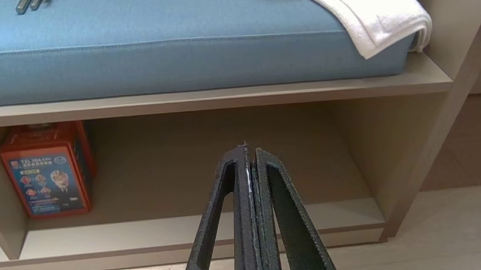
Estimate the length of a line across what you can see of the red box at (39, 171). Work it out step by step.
Physical size ≈ 15.1 cm
Endpoints: (8, 174), (87, 167)
Size in the image = sqrt((87 - 8)^2 + (174 - 167)^2) = 79 px
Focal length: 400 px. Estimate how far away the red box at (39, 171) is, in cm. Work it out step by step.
Depth = focal length * physical size / size in the image = 400 * 15.1 / 79 = 76.5 cm
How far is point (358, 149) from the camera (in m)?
0.95
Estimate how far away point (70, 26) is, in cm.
54.2
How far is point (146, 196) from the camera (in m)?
0.90
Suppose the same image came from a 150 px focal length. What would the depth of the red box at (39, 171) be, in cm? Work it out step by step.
Depth = focal length * physical size / size in the image = 150 * 15.1 / 79 = 28.7 cm
